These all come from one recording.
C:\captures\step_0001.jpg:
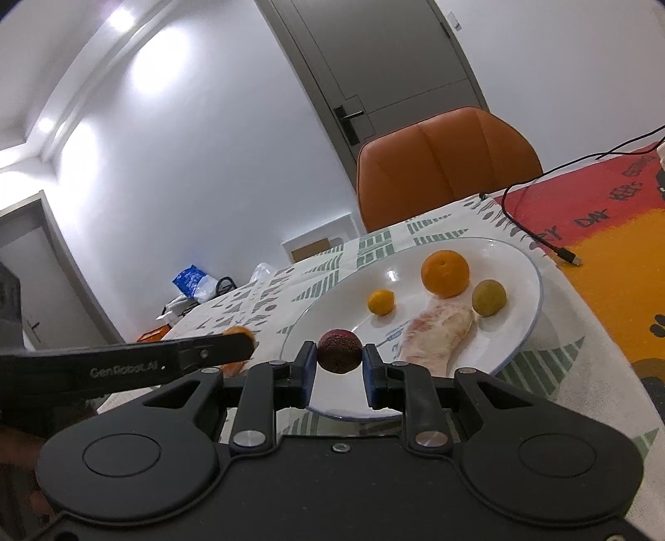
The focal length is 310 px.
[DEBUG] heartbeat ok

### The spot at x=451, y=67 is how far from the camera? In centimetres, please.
132.2cm

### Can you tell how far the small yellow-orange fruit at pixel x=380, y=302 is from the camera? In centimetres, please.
28.3cm

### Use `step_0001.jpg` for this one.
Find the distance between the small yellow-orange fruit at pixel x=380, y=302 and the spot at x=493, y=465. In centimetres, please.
23.8cm

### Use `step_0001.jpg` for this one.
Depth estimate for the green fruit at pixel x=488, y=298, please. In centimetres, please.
20.6cm

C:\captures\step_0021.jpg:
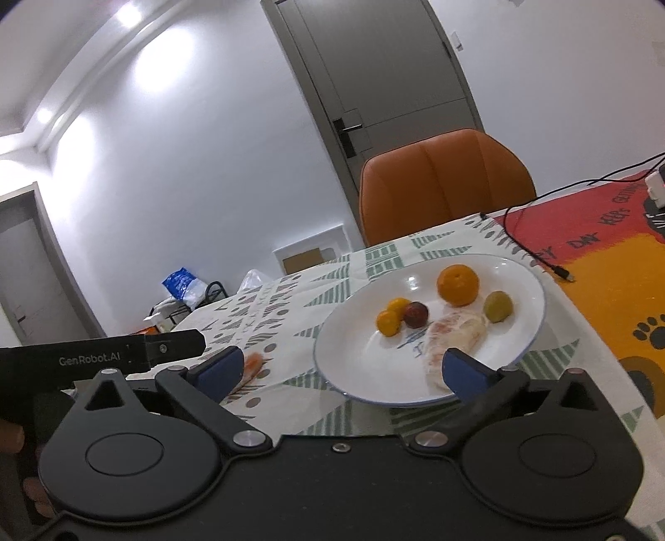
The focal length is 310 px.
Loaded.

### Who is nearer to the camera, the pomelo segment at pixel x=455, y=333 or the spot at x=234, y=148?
The pomelo segment at pixel x=455, y=333

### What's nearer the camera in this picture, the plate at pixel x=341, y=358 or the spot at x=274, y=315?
The plate at pixel x=341, y=358

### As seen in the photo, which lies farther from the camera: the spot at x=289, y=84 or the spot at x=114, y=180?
The spot at x=114, y=180

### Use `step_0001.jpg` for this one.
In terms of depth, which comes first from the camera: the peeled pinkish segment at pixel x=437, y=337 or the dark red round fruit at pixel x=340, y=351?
The dark red round fruit

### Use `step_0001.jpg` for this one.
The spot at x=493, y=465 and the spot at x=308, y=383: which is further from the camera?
The spot at x=308, y=383

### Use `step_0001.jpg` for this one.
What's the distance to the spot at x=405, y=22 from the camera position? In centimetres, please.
124.3cm

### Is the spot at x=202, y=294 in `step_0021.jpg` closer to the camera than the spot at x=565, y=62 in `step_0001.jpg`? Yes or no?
No

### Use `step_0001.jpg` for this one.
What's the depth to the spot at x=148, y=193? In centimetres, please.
183.7cm

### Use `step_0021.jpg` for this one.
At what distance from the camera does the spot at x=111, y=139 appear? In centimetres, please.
166.0cm

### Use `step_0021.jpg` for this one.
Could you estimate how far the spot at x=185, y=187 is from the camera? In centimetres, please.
178.0cm

